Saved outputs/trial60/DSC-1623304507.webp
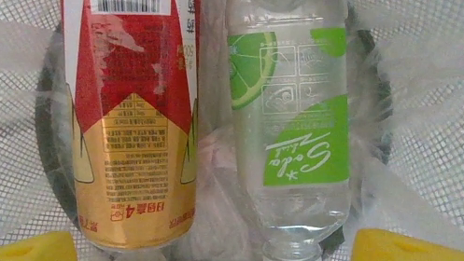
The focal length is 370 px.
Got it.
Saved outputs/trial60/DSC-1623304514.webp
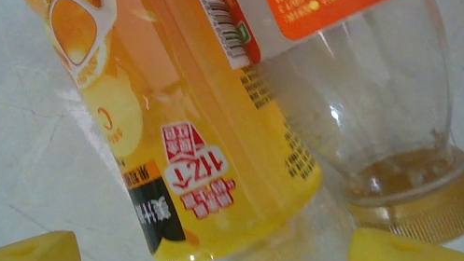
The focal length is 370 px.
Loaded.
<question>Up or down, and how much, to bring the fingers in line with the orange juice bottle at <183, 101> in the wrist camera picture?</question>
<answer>1.2 inches up</answer>
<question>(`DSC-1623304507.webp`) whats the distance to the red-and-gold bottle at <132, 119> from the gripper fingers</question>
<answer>about 3.6 inches</answer>
